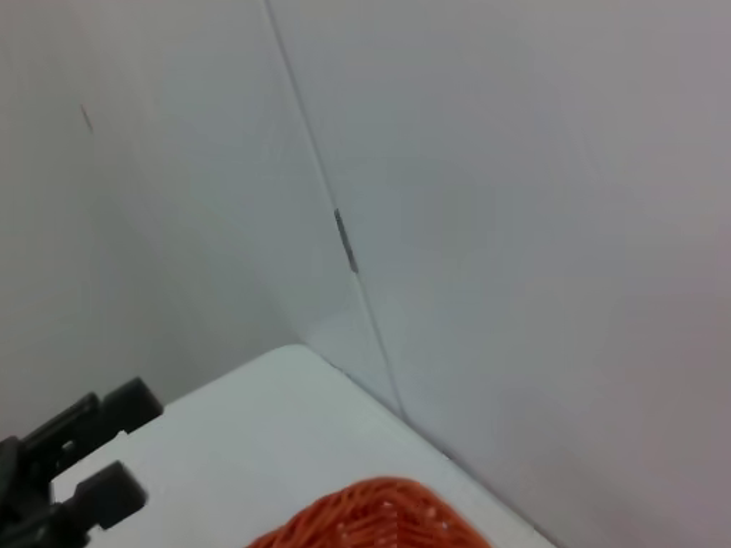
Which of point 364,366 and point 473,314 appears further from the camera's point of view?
point 364,366

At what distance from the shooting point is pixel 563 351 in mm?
389

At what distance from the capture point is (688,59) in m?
0.257

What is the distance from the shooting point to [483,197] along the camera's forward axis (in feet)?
1.273

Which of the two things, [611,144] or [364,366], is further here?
[364,366]

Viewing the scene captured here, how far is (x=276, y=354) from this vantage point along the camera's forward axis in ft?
2.559

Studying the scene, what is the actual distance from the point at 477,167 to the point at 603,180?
78 mm

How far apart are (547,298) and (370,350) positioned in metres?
0.242

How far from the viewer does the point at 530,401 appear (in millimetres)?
438

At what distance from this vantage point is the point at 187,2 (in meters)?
0.598

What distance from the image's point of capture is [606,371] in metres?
0.367

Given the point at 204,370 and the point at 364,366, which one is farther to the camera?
the point at 204,370

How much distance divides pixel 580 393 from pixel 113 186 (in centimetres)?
71.2

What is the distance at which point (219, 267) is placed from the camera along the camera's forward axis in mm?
833

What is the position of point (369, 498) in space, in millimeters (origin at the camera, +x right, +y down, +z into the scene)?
(2, 108, 419)

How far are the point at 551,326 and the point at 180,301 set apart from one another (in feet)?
2.221

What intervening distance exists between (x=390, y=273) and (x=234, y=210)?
0.237m

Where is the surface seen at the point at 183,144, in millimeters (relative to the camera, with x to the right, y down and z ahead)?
(-159, -113, 752)

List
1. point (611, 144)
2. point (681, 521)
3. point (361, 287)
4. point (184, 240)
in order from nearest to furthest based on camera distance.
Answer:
point (611, 144), point (681, 521), point (361, 287), point (184, 240)

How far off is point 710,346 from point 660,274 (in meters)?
0.030

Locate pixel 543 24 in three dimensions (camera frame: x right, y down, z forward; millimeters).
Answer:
(62, -88, 303)

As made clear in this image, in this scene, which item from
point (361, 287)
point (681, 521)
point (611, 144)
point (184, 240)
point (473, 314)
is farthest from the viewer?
point (184, 240)

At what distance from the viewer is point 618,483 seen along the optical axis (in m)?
0.399
